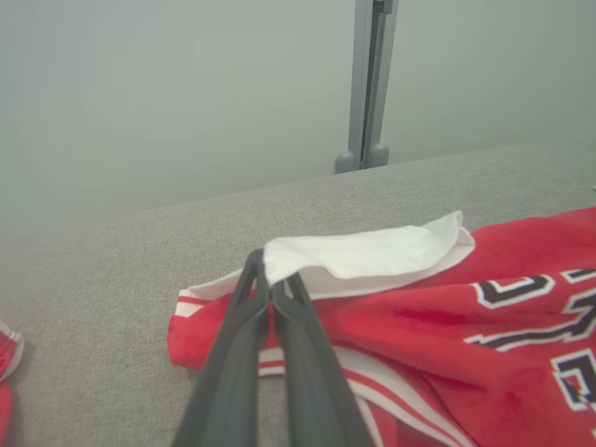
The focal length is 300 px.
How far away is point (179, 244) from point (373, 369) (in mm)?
177

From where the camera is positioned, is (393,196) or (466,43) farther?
(466,43)

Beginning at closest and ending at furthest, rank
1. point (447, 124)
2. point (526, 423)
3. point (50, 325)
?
point (526, 423)
point (50, 325)
point (447, 124)

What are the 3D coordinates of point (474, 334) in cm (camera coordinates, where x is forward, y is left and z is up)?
(12.6, -7.2, -4.6)

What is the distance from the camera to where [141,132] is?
0.53 meters

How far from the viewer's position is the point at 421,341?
116mm

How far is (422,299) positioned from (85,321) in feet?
0.65

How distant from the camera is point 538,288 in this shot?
129 mm

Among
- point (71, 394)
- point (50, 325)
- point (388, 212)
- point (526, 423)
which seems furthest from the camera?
point (388, 212)

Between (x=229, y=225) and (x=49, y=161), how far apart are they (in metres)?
0.48

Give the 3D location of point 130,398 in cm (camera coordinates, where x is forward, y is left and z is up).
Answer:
(14.1, 8.3, -8.7)

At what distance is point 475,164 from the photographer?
1.064 ft

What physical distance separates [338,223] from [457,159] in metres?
0.18

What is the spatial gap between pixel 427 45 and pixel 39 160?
0.72 metres

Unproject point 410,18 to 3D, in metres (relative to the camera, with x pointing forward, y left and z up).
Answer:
(0.520, -0.184, 0.338)

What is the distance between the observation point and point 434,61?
570mm

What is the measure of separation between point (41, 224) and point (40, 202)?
0.182ft

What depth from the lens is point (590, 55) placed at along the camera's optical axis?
0.61 meters

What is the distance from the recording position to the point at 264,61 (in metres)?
0.51

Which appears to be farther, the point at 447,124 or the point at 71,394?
the point at 447,124

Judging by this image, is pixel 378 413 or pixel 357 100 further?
pixel 357 100

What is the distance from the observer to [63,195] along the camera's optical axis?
0.56 m

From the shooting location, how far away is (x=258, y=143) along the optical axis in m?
0.59
